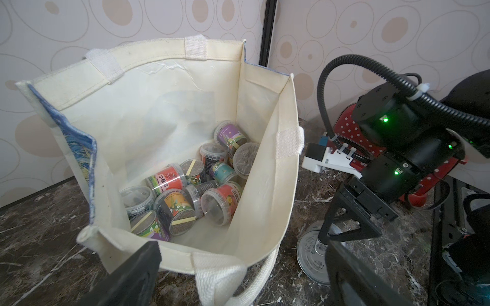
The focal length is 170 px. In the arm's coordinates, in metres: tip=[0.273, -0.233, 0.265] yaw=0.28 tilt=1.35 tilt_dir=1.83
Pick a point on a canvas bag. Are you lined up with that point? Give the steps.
Canvas bag: pixel (172, 106)
Where the gripper would land if lowered vertically: (240, 275)
Gap right in the image ≈ -0.142 m
Gap up in the image ≈ 0.293 m
Image right, in the arm's axes = (cos(yaw), sin(yaw)) = (cos(0.28), sin(0.28)) = (0.961, 0.276)
Image up, in the arm's axes = (-sin(yaw), cos(yaw)) = (-0.276, 0.961)
Move = gap right * image right + gap up * image up = -0.142 * (0.961, 0.276) + 0.293 * (-0.276, 0.961) = (-0.217, 0.242) m
Goal = tip + move = (0.273, -0.233) + (-0.217, 0.242) = (0.056, 0.009) m
Length of the move = sqrt((-0.217)^2 + 0.242^2) = 0.325 m
Lined up (within 0.02 m)? 0.325 >= 0.02, so no
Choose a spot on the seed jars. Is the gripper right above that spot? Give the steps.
Seed jars: pixel (185, 191)
Where the gripper would land if lowered vertically: (240, 275)
Gap right in the image ≈ -0.108 m
Gap up in the image ≈ 0.186 m
Image right, in the arm's axes = (cos(yaw), sin(yaw)) = (cos(0.28), sin(0.28)) = (0.961, 0.276)
Image up, in the arm's axes = (-sin(yaw), cos(yaw)) = (-0.276, 0.961)
Move = gap right * image right + gap up * image up = -0.108 * (0.961, 0.276) + 0.186 * (-0.276, 0.961) = (-0.155, 0.149) m
Goal = tip + move = (0.273, -0.233) + (-0.155, 0.149) = (0.118, -0.084) m
Length of the move = sqrt((-0.155)^2 + 0.149^2) = 0.215 m
Lined up (within 0.02 m)? 0.215 >= 0.02, so no
